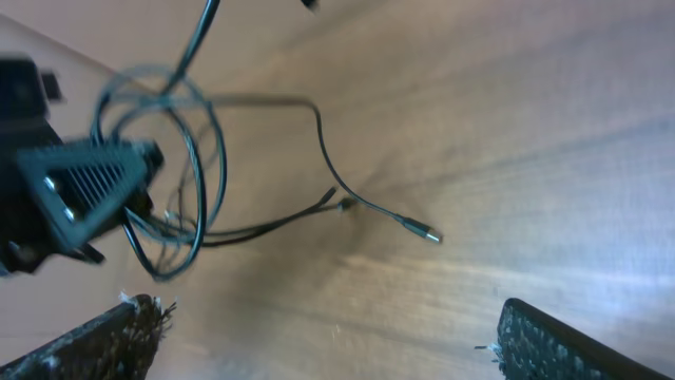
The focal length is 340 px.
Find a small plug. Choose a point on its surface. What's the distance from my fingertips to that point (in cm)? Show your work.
Where the fingertips would meet: pixel (333, 314), depth ≈ 9.5 cm
Small plug: pixel (416, 226), depth ≈ 36.6 cm
Forward = object depth - fingertip depth = 36.6 - 9.5 = 27.1 cm
Right of the fingertips ≈ 8.7 cm
Down from the fingertips ≈ 0.6 cm
Distance = sqrt(forward^2 + right^2 + down^2) = sqrt(27.1^2 + 8.7^2 + 0.6^2) = 28.5 cm
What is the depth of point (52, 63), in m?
0.755
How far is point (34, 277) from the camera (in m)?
0.754
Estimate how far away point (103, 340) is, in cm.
7.1
